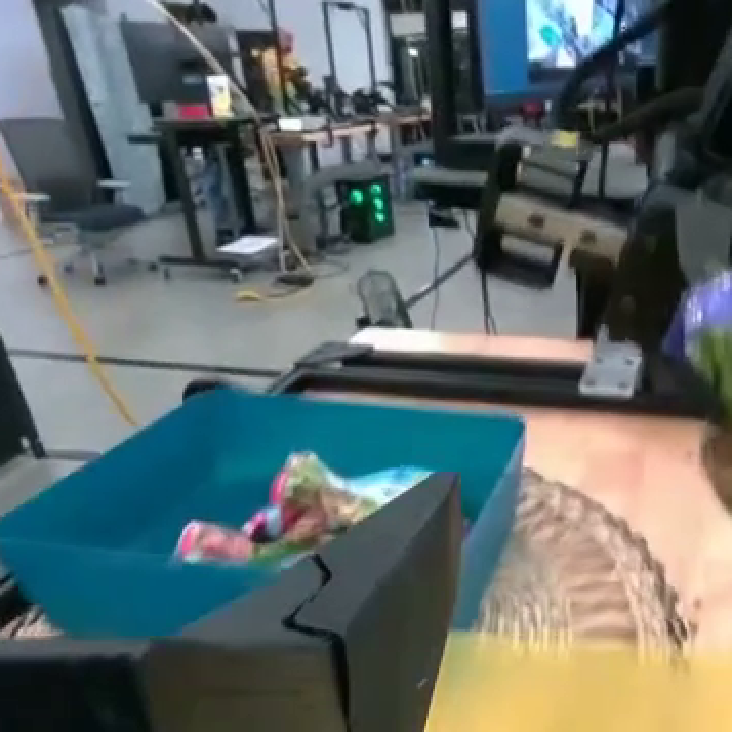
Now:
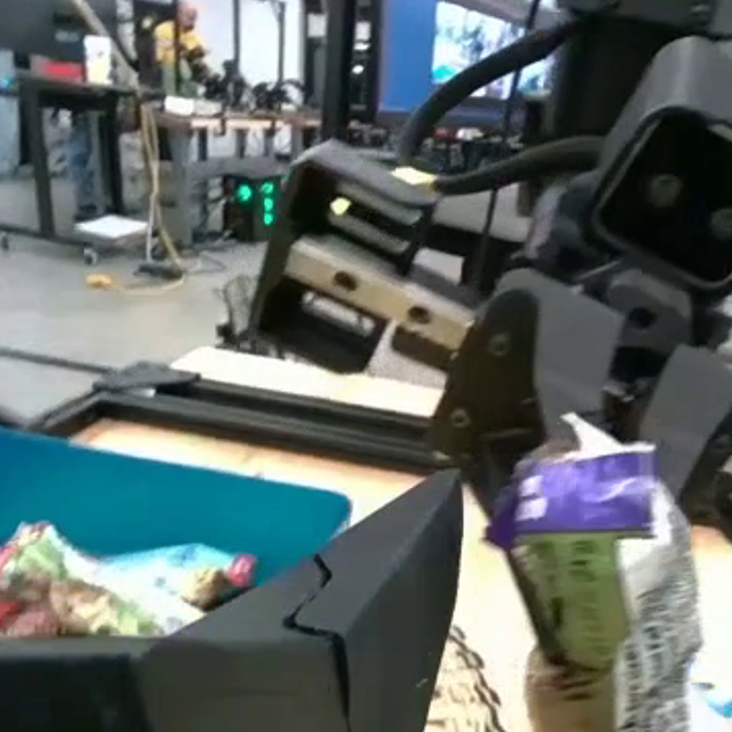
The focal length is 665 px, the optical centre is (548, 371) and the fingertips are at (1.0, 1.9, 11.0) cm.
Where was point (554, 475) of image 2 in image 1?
[706, 296]
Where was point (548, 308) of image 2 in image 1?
[681, 213]
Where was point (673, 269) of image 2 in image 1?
out of view
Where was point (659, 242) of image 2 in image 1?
out of view
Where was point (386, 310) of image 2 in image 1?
[564, 236]
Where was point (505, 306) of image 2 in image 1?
[651, 215]
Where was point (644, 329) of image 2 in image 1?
out of view
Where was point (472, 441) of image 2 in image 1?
[638, 321]
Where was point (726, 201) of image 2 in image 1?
out of view
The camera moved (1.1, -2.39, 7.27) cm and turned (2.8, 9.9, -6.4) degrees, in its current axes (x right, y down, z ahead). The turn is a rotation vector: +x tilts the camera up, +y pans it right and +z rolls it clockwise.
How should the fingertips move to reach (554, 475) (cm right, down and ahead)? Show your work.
Match in image 1: (706, 296)
Lens distortion: small
Without the rotation = (706, 296) rotated by (-2.8, -9.9, 6.4) degrees = (593, 342)
Disparity in y = 342 - 475 = -133 px
Pixels from centre = 342 - 371 = -29 px
Depth = (focal length * move down - pixels from centre * move ahead) / disparity = (665 * (-2.39) - (-29) * 7.27) / (-133) = (-1589.35 - (-210.83)) / (-133) = -1378.52 / (-133) = 10.4 cm
Right of the camera = (x - centre x) * depth / focal length = (554 - 548) * 10.4 / 665 = 0.1 cm
Down from the camera = (y - centre y) * depth / focal length = (475 - 371) * 10.4 / 665 = 1.6 cm
Offset = (right, down, depth) - fingertips = (0.1, 1.6, 10.4) - (1.0, 1.9, 11.0) = (-0.9, -0.3, -0.6) cm
Is that point where the fingertips would close? yes
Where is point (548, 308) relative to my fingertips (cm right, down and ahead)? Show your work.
Match in image 1: (681, 213)
Lens distortion: small
Without the rotation = (681, 213) rotated by (-2.8, -9.9, 6.4) degrees = (578, 259)
Disparity in y = 259 - 308 = -49 px
Pixels from centre = 259 - 371 = -112 px
Depth = (focal length * move down - pixels from centre * move ahead) / disparity = (665 * (-2.39) - (-112) * 7.27) / (-49) = (-1589.35 - (-814.24)) / (-49) = -775.11 / (-49) = 15.8 cm
Right of the camera = (x - centre x) * depth / focal length = (548 - 548) * 15.8 / 665 = 0.0 cm
Down from the camera = (y - centre y) * depth / focal length = (308 - 371) * 15.8 / 665 = -1.5 cm
Offset = (right, down, depth) - fingertips = (0.0, -1.5, 15.8) - (1.0, 1.9, 11.0) = (-1.0, -3.4, 4.8) cm
Is that point where the fingertips would close? no
